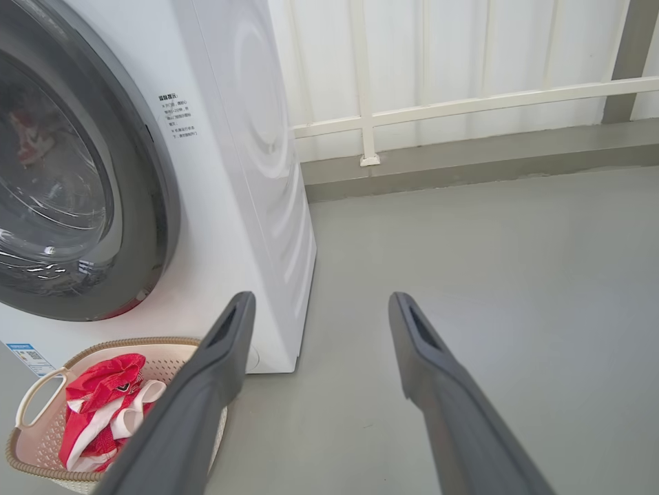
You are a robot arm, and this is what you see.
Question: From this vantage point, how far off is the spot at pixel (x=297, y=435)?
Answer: Around 21.9 inches.

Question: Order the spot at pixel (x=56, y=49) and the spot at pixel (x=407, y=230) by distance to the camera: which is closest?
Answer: The spot at pixel (x=56, y=49).

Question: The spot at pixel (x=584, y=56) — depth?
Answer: Around 47.2 inches.

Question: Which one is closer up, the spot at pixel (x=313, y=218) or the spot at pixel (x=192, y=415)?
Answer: The spot at pixel (x=192, y=415).

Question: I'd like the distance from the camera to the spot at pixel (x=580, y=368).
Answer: Around 23.5 inches.

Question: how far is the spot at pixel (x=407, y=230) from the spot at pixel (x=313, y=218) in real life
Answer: Around 13.3 inches.

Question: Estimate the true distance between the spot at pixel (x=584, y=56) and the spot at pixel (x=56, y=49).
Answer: Around 58.8 inches.

